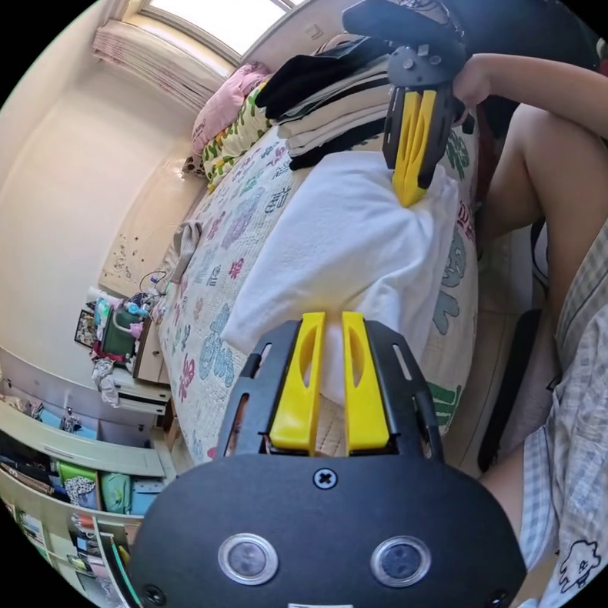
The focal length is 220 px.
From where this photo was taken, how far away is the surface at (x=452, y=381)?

Its depth is about 23.9 cm.

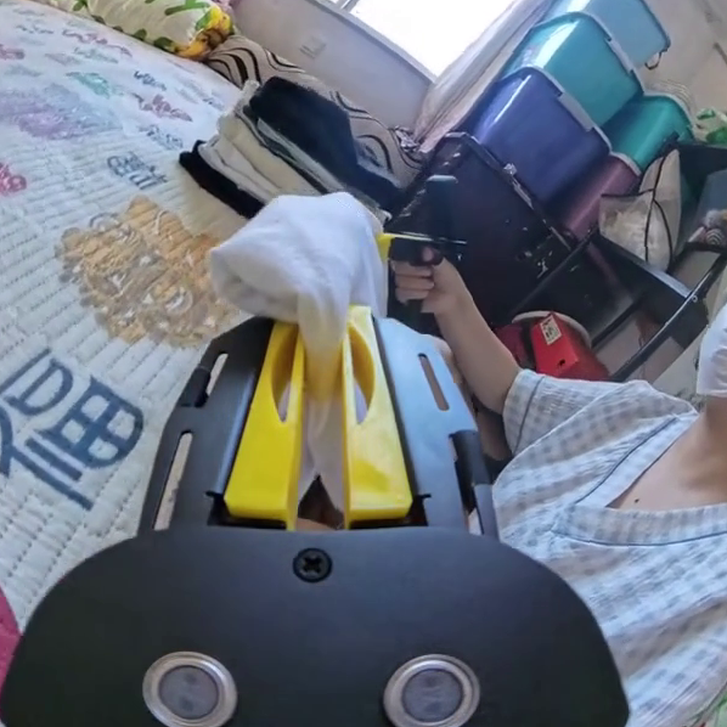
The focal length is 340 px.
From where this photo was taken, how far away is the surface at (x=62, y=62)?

Its depth is about 32.0 cm.

